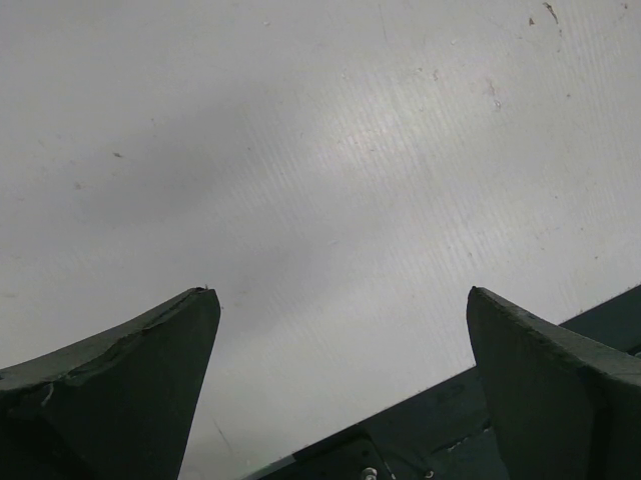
What's the distance to pixel (224, 83) from the camera position?
a. 29.9 centimetres b. 19.9 centimetres c. 13.2 centimetres d. 44.9 centimetres
Answer:
a. 29.9 centimetres
So how far away from us is pixel (619, 377) in this picture?
a. 21.3 centimetres b. 9.9 centimetres c. 14.5 centimetres d. 6.7 centimetres
Answer:
d. 6.7 centimetres
distance pixel (224, 83) and pixel (259, 32)
a. 4.2 centimetres b. 8.2 centimetres c. 2.1 centimetres
Answer:
a. 4.2 centimetres
Report the point-to-point distance between pixel (514, 84) and pixel (396, 194).
a. 32.9 centimetres b. 16.7 centimetres c. 11.9 centimetres d. 23.4 centimetres
Answer:
c. 11.9 centimetres
Could you estimate how far pixel (396, 194) is from the camera?
a. 32.2 centimetres b. 17.6 centimetres c. 5.2 centimetres d. 9.6 centimetres
Answer:
a. 32.2 centimetres
How far is pixel (504, 280) located from pixel (619, 377)?
a. 55.8 centimetres b. 29.3 centimetres
Answer:
b. 29.3 centimetres
Please report the distance between the lens and pixel (259, 32).
a. 52.4 centimetres b. 29.2 centimetres c. 16.3 centimetres d. 9.1 centimetres
Answer:
b. 29.2 centimetres
